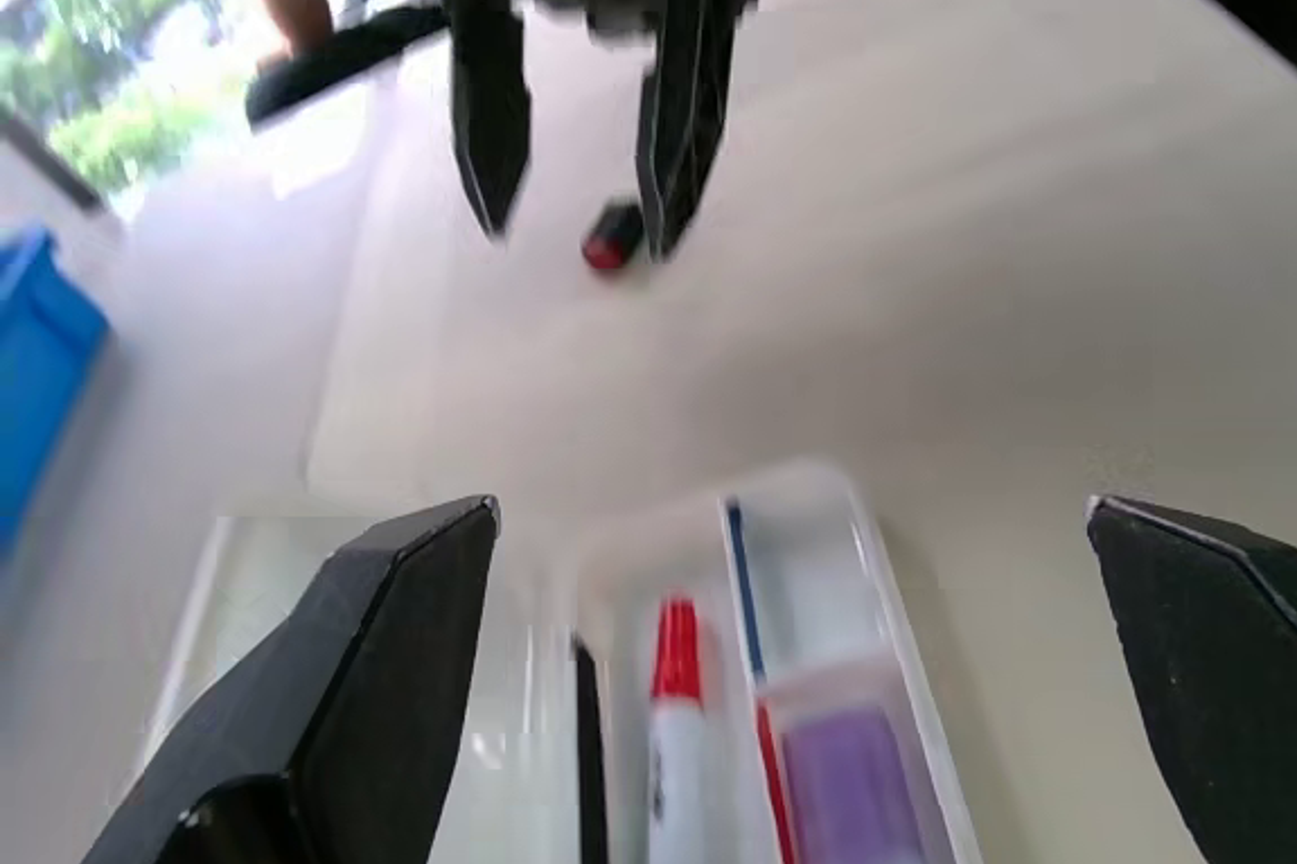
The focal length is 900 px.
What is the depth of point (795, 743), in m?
0.210
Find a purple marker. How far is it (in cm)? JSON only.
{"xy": [856, 826], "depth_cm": 19.3}
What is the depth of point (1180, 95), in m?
0.307
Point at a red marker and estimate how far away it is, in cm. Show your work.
Location: (673, 734)
Opposite edges: (649, 789), (706, 788)
Span in pixels = √((706 - 649)² + (789 - 788)²) = 57 px
Physical span ≈ 1.3 cm
Distance from the camera = focal length × physical span / span in pixels = 900 × 1.3 / 57 = 20.5 cm
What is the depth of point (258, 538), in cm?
22.1
